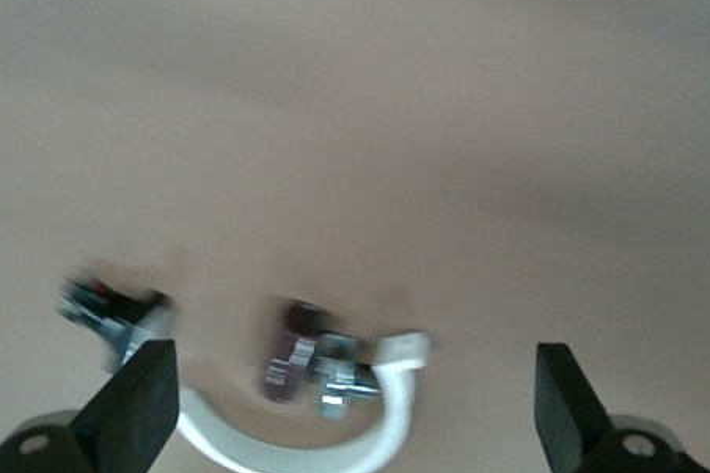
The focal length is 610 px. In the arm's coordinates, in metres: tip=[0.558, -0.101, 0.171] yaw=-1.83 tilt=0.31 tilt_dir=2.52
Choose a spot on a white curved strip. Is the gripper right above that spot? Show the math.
White curved strip: at (332, 465)
Going straight down, the gripper lands at: (411, 140)
Offset right in the picture ≈ -0.057 m
Offset up in the picture ≈ -0.243 m
Picture right, in the arm's axes = (cos(yaw), sin(yaw)) = (cos(-1.83), sin(-1.83)) = (-0.256, -0.967)
Picture up, in the arm's axes = (-sin(yaw), cos(yaw)) = (0.967, -0.256)
Move = offset right * picture right + offset up * picture up = -0.057 * (-0.256, -0.967) + (-0.243) * (0.967, -0.256) = (-0.220, 0.117) m
Goal = tip + move = (0.558, -0.101) + (-0.220, 0.117) = (0.338, 0.016) m
Distance to move = sqrt((-0.220)^2 + 0.117^2) = 0.249 m
Lined up (within 0.02 m)? 0.249 >= 0.02, so no
